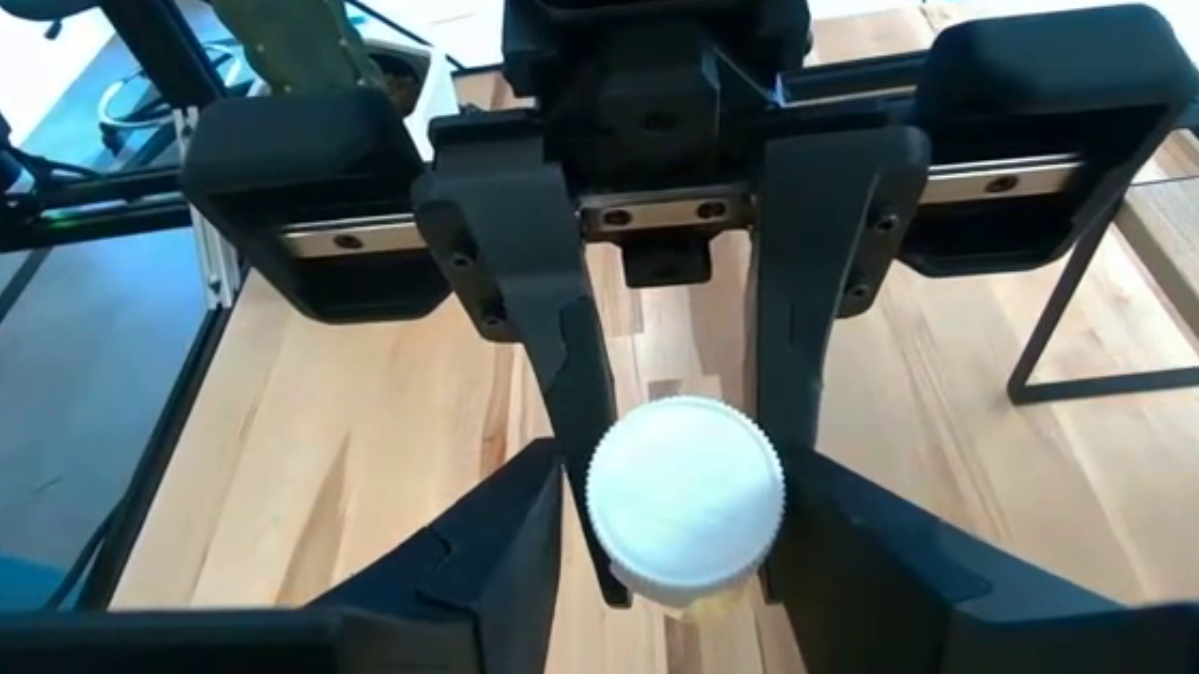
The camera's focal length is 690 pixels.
The physical width of the white cap comes out to 25 mm.
From the viewpoint of this photo, the white cap is 88 mm away.
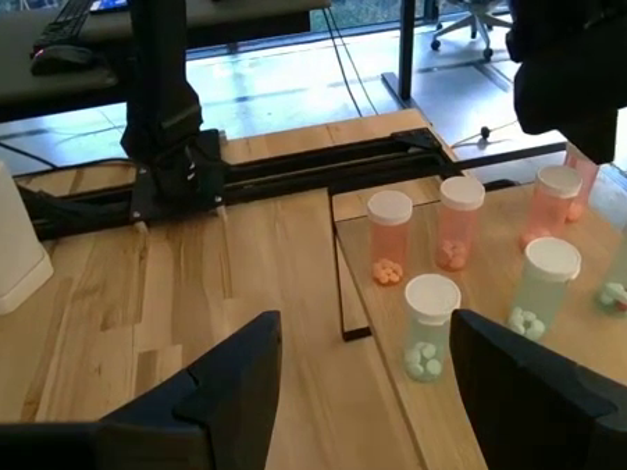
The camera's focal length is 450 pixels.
The physical width of the pink bottle at (462, 189) comes out to 23 mm.
From the viewpoint of this photo, the pink bottle at (462, 189) is 273 mm away.
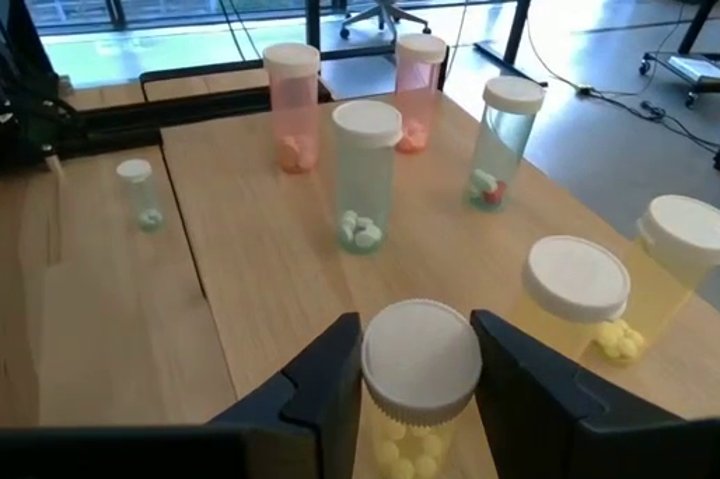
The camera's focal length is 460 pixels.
The physical width of the pink medicine bottle at (289, 58) comes out to 22 mm.
From the viewpoint of this photo, the yellow medicine bottle at (687, 240) is 131 mm away.
